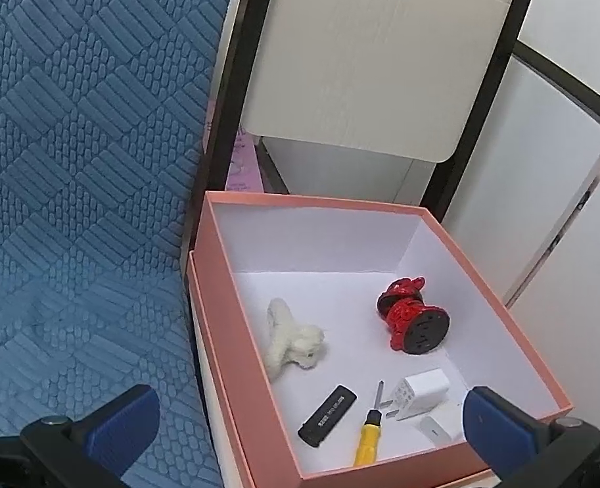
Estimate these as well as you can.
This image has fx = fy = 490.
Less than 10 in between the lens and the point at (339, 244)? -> no
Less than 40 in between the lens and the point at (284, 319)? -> yes
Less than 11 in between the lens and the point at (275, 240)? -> no
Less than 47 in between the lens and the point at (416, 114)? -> yes
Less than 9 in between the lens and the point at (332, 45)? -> no
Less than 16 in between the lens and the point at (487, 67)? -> no
